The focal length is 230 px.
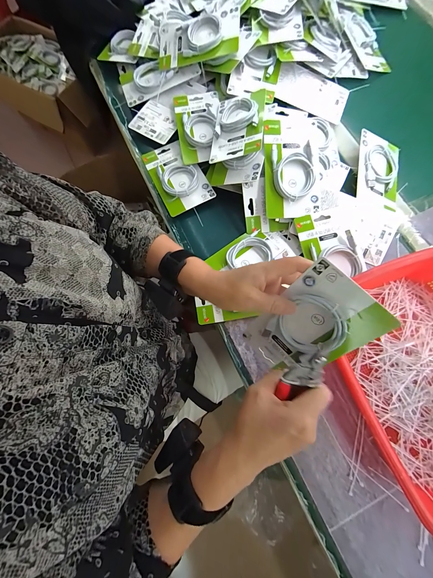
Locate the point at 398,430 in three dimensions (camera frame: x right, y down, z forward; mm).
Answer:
(270, 211, 345)

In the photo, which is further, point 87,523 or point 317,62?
point 317,62

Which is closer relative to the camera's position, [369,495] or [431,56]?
[369,495]

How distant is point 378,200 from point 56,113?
148.1cm

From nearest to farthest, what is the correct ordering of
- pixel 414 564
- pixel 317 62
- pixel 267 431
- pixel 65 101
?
pixel 267 431 → pixel 414 564 → pixel 317 62 → pixel 65 101

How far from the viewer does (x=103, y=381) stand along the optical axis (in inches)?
8.32

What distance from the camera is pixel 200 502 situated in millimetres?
235

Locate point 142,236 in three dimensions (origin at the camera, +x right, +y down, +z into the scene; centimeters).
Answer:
(-10.7, -7.6, 33.8)

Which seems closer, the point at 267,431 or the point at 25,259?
the point at 25,259

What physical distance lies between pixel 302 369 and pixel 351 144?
0.515 metres

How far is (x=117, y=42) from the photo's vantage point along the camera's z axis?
0.563 meters

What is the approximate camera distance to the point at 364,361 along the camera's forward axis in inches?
14.81

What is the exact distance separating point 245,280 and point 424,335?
1.072 feet

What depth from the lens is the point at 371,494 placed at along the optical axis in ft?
1.124

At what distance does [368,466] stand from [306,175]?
48.5 centimetres

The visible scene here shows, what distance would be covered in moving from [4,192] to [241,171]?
0.351 meters

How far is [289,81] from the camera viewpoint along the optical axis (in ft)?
1.659

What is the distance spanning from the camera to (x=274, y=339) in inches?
12.89

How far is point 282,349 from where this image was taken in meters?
0.327

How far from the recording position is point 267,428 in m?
0.231

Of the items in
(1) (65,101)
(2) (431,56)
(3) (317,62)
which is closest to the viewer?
(3) (317,62)

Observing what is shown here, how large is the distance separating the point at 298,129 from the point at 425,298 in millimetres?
397

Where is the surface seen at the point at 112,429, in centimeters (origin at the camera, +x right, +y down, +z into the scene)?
(-8.8, 11.9, 19.7)
